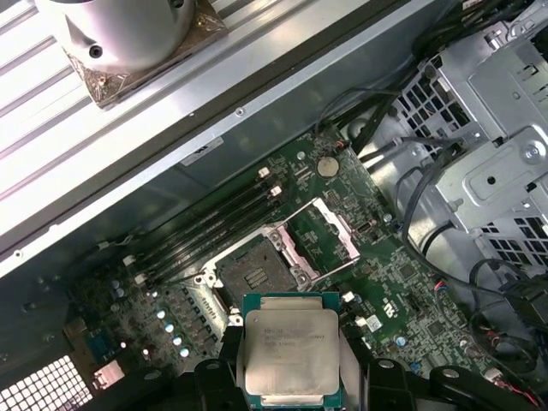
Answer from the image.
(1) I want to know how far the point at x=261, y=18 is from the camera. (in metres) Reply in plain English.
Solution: The estimated depth of the point at x=261, y=18 from the camera is 0.361 m.
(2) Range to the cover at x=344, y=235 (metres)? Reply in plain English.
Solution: The depth of the cover at x=344, y=235 is 0.274 m.
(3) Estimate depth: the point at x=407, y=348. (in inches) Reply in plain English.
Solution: Looking through the camera, the point at x=407, y=348 is about 12.3 in away.
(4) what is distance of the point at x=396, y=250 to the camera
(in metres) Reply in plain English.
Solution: The depth of the point at x=396, y=250 is 0.320 m.
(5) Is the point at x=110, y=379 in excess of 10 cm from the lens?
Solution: yes
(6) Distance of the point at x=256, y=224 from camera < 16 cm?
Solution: no
